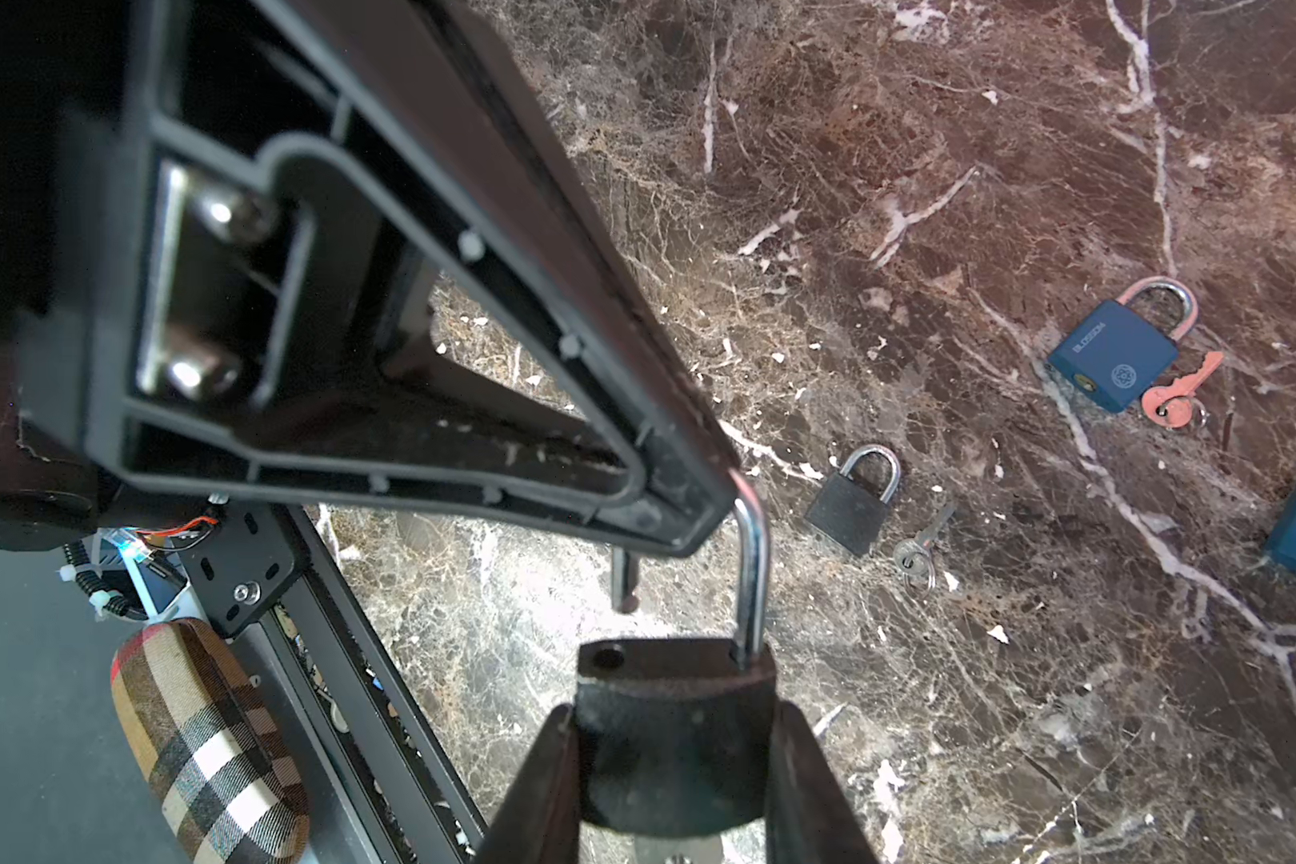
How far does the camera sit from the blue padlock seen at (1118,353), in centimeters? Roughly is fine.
24 cm
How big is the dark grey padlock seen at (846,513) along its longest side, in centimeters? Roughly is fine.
5 cm
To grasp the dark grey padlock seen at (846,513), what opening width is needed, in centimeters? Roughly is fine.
3 cm
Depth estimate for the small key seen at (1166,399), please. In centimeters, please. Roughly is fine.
25 cm
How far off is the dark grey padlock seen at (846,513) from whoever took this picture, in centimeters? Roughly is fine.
26 cm
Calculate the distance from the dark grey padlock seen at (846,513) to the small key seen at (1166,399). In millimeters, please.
153 mm
